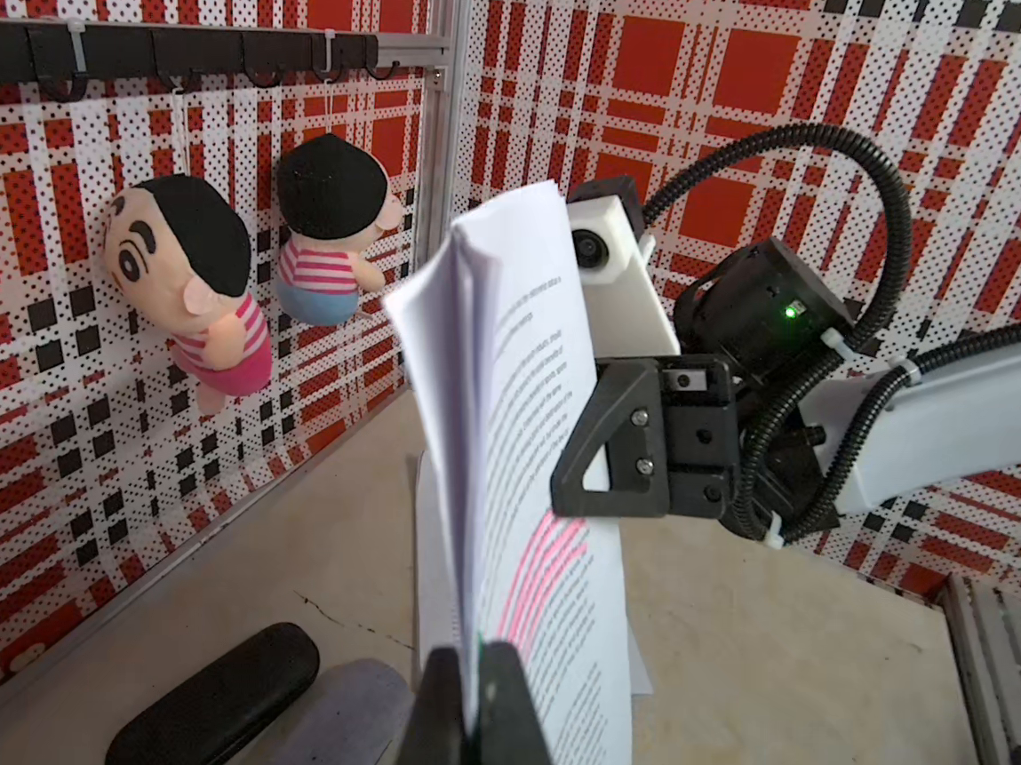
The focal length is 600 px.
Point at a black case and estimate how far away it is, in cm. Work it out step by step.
Location: (219, 708)
Edge pixels: (185, 681), (238, 750)
Span in pixels = √((238 − 185)² + (750 − 681)²) = 87 px
Real span ≈ 6.4 cm
Distance = focal length × real span / span in pixels = 600 × 6.4 / 87 = 44.1 cm
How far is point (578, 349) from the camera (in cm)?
24.4
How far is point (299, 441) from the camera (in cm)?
79.5
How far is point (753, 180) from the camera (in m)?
0.667
